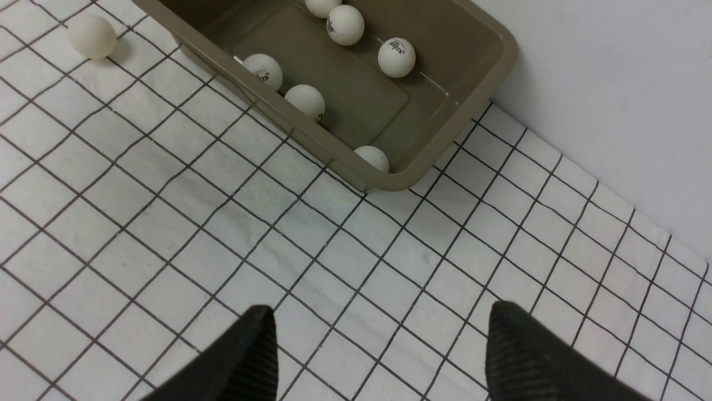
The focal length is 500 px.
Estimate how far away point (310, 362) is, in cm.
42.7
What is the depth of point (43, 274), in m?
0.407
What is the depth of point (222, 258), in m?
0.443
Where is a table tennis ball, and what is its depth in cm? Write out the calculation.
Location: (345, 23)
Endpoints: (326, 25), (364, 25)
Size in the image = 364 - 326 = 38 px
Physical size ≈ 4.1 cm
Distance = focal length * physical size / size in the image = 500 * 4.1 / 38 = 53.9 cm
